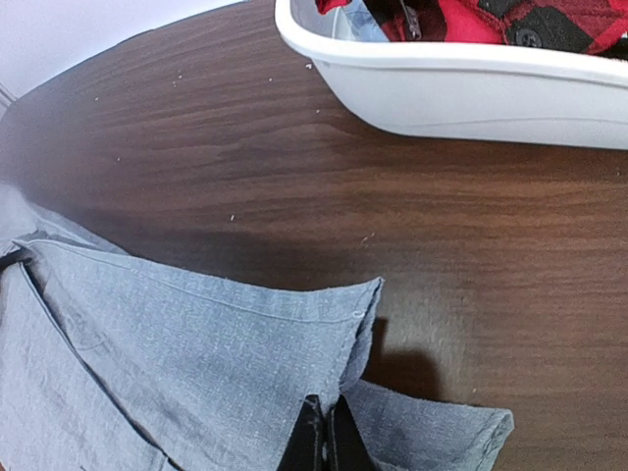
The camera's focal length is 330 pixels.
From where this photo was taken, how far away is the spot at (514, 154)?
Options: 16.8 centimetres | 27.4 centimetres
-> 16.8 centimetres
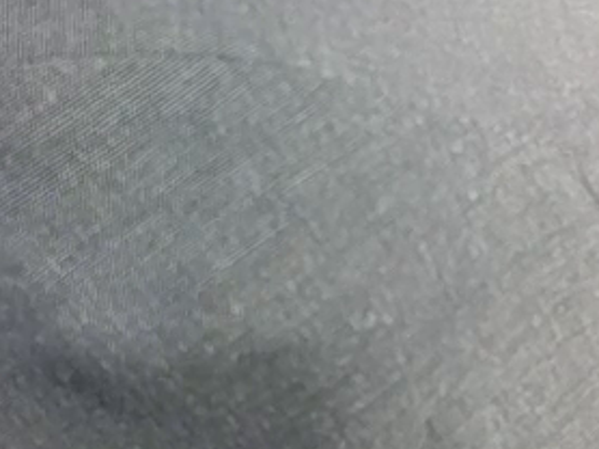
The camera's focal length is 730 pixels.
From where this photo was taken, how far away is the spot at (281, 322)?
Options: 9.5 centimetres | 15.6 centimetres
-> 9.5 centimetres
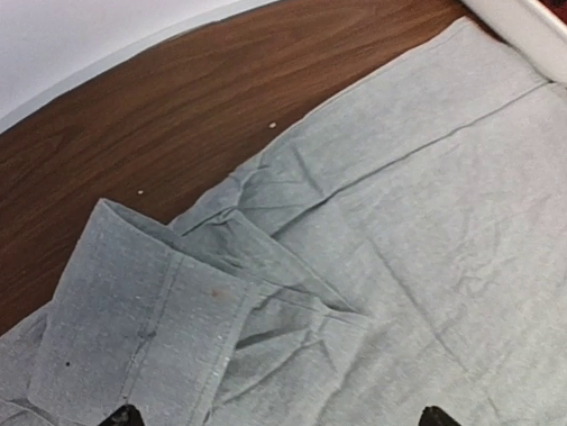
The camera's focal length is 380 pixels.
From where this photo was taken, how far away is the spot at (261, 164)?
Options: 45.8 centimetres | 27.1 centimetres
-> 27.1 centimetres
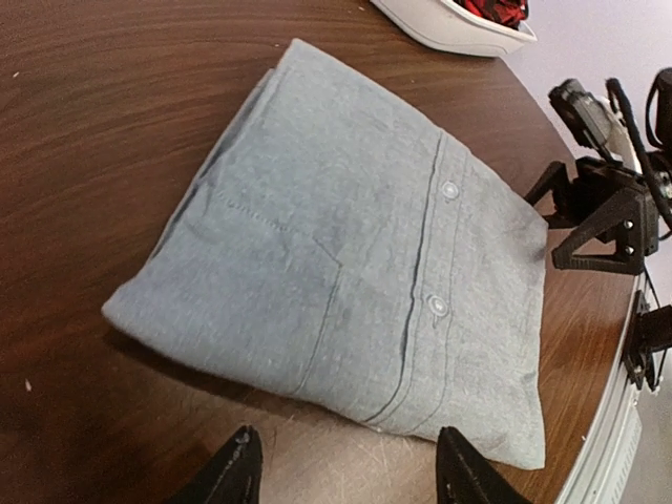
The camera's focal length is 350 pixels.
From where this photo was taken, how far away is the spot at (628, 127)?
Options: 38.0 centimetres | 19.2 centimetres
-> 19.2 centimetres
